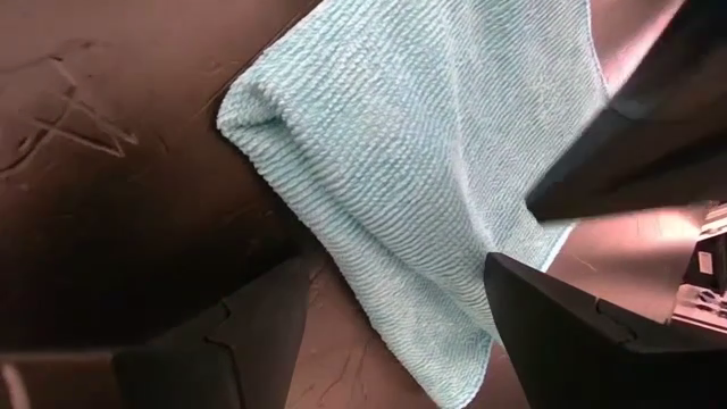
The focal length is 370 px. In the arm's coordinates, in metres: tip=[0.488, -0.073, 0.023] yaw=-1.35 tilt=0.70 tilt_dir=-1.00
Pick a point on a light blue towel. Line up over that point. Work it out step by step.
Light blue towel: at (402, 114)
Spot straight below the gripper: (389, 268)
Offset right in the picture ≈ -0.003 m
Offset up in the picture ≈ 0.045 m
Picture right, in the arm's axes = (cos(yaw), sin(yaw)) = (cos(-1.35), sin(-1.35)) = (0.219, -0.976)
Picture up, in the arm's axes = (-sin(yaw), cos(yaw)) = (0.976, 0.219)
Move = offset right × picture right + offset up × picture up = -0.003 × (0.219, -0.976) + 0.045 × (0.976, 0.219) = (0.043, 0.013) m
Target = tip + move = (0.488, -0.073) + (0.043, 0.013) = (0.531, -0.060) m
Distance to move = √(0.043² + 0.013²) = 0.045 m
Lined up already (within 0.02 m)? 0.045 ≥ 0.02, so no
